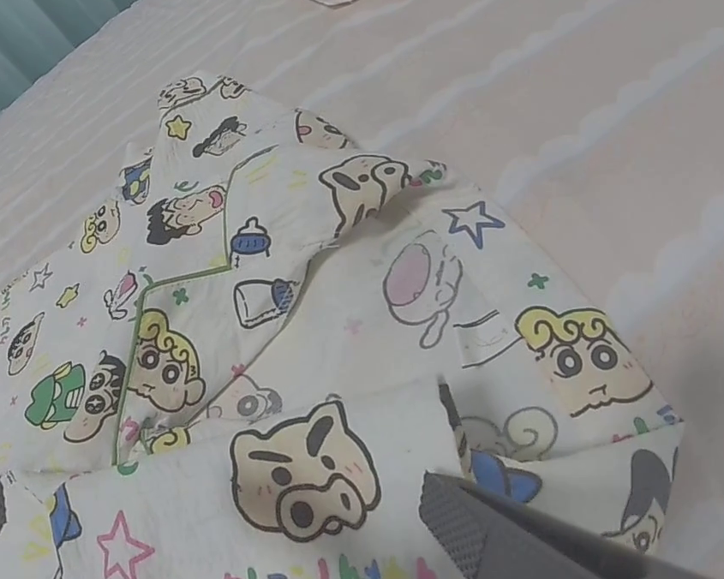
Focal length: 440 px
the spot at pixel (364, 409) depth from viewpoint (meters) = 0.14
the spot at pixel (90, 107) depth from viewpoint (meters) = 0.52
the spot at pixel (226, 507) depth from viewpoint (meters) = 0.14
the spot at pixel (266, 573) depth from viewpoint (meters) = 0.13
